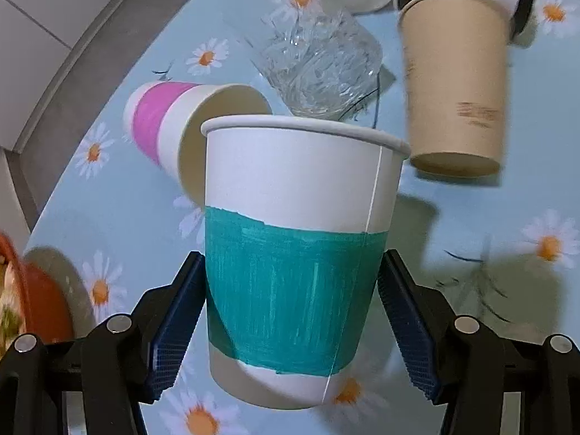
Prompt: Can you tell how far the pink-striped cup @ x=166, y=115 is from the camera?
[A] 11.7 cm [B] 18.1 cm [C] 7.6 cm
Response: [B] 18.1 cm

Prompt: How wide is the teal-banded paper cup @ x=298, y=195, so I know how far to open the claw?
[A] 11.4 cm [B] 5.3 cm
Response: [B] 5.3 cm

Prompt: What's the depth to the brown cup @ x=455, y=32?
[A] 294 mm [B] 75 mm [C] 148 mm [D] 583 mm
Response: [C] 148 mm

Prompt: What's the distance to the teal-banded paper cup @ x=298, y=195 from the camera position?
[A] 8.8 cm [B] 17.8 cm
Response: [A] 8.8 cm

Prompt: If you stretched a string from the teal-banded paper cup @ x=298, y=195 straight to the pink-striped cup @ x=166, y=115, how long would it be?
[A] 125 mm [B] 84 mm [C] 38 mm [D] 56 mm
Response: [A] 125 mm

